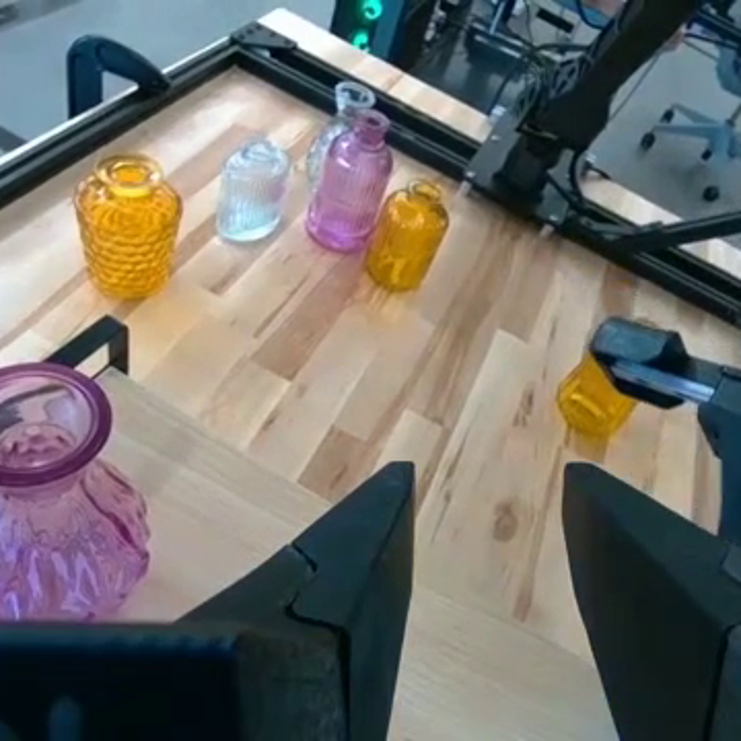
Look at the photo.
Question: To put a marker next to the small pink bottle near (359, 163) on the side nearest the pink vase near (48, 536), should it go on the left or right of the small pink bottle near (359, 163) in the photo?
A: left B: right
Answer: A

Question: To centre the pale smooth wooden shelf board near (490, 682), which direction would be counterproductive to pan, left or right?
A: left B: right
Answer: A

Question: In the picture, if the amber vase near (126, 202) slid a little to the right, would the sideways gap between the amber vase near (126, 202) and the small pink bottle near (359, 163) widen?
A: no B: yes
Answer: A

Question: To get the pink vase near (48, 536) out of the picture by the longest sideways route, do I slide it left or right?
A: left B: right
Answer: B

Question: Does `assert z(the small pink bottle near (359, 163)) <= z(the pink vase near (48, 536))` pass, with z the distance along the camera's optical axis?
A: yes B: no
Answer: B

